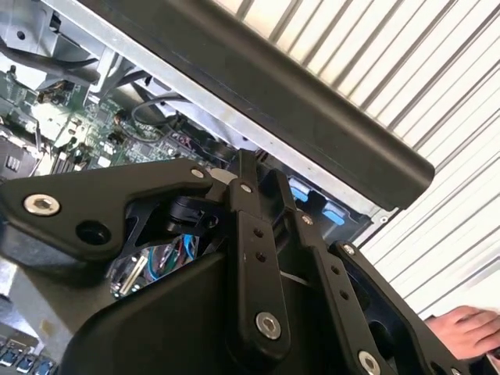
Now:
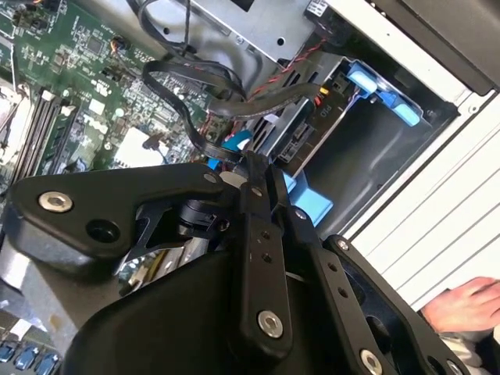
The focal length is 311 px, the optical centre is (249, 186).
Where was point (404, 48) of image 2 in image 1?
[322, 178]
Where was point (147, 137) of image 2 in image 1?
hidden
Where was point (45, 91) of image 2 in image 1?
[62, 152]
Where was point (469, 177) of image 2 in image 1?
[435, 228]
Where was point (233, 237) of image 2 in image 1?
on the gripper
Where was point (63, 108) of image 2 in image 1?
[76, 165]
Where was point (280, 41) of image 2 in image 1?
[244, 138]
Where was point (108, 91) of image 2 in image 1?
[114, 151]
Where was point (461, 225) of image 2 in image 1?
[431, 268]
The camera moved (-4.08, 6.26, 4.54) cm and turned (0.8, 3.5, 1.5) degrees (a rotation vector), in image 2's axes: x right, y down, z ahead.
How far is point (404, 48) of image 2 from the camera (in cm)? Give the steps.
Same point in image 1: (322, 178)
Lens distortion: small
Without the rotation = (322, 178) rotated by (-0.8, -3.5, -1.5) degrees = (302, 181)
Shift in y = 181 − 48 = 133 px
Pixels from centre = 181 − 186 = -5 px
Depth = (focal length × move down − pixels from centre × move ahead) / shift = (311 × 6.26 − (-5) × 4.54) / 133 = (1946.86 − (-22.7)) / 133 = 1969.56 / 133 = 14.8 cm
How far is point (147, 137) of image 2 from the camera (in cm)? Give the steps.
Same point in image 1: hidden, so can't triangulate
Depth ≈ 32.0 cm
